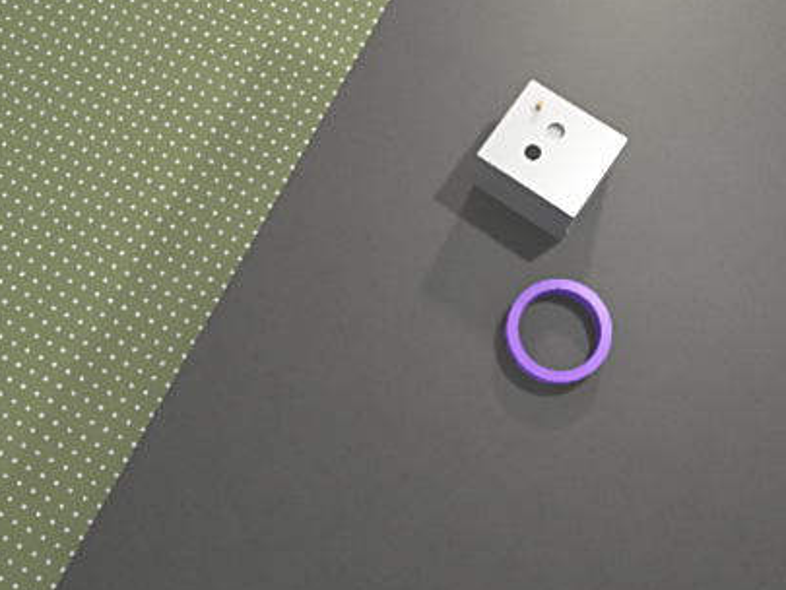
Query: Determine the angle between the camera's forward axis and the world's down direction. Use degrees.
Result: 13
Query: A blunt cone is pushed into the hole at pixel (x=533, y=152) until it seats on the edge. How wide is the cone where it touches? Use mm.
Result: 16
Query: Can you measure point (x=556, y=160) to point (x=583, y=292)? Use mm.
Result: 123
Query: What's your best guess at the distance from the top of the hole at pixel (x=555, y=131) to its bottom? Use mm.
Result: 9
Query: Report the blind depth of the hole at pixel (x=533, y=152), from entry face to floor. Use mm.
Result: 31
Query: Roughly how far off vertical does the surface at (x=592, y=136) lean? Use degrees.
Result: 90
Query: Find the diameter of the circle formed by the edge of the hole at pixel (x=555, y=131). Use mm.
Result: 17
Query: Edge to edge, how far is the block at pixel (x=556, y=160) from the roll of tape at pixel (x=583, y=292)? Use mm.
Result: 43
